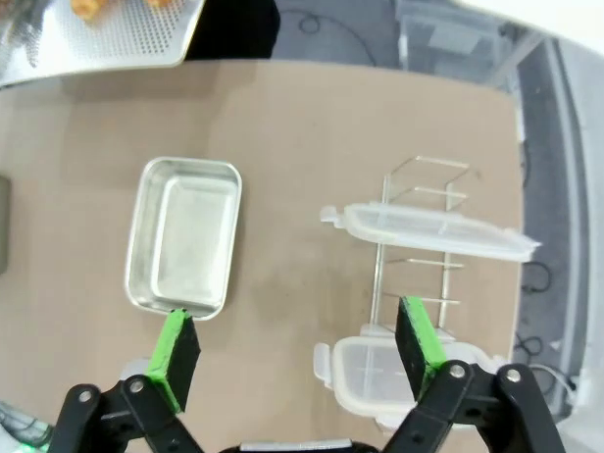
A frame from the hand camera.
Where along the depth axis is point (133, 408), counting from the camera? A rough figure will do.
Somewhere near 3 in.
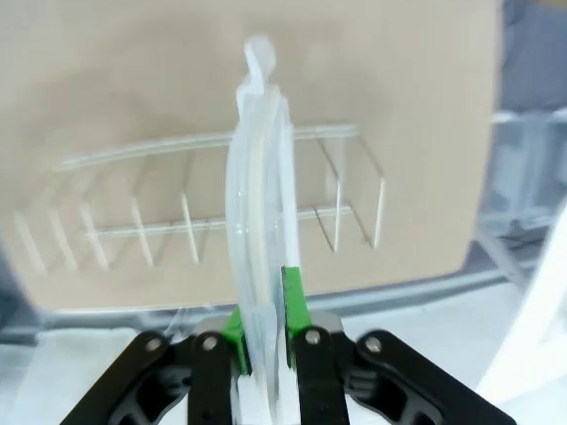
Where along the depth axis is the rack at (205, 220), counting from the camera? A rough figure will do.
Somewhere near 15 in.
